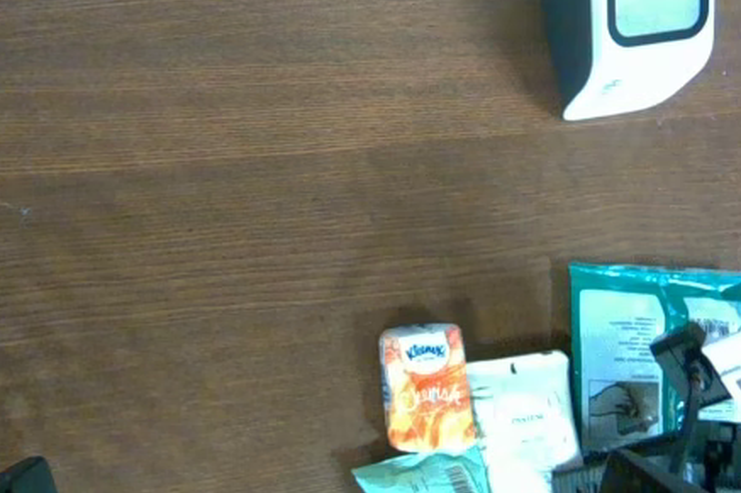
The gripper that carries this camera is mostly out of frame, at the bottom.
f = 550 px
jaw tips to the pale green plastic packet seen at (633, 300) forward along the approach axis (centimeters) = 27
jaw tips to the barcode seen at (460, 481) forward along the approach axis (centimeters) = 18
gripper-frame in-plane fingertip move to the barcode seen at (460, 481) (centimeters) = right by 8; down by 19
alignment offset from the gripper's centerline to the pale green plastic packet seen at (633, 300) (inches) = right by 8; down by 4
